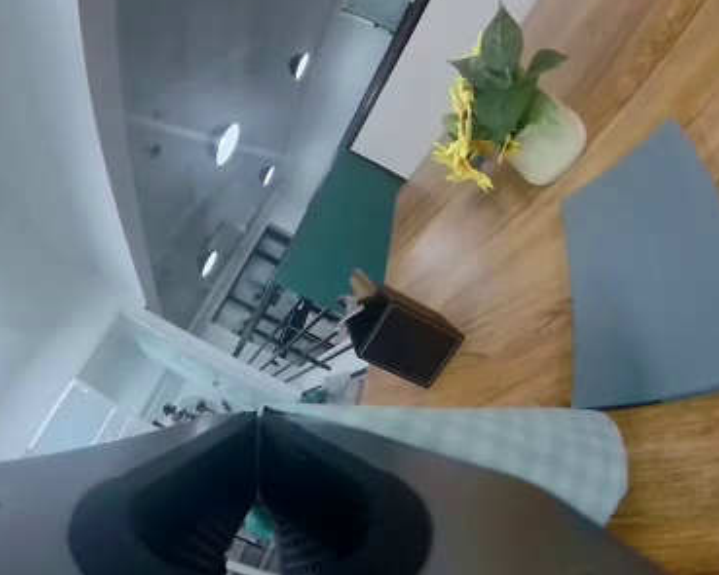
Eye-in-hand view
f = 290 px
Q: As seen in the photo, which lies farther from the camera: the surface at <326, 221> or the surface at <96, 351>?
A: surface at <96, 351>
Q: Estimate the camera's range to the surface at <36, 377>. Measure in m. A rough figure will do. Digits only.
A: 1.6
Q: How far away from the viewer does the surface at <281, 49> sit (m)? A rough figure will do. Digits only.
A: 3.9
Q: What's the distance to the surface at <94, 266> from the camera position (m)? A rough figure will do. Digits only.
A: 2.2
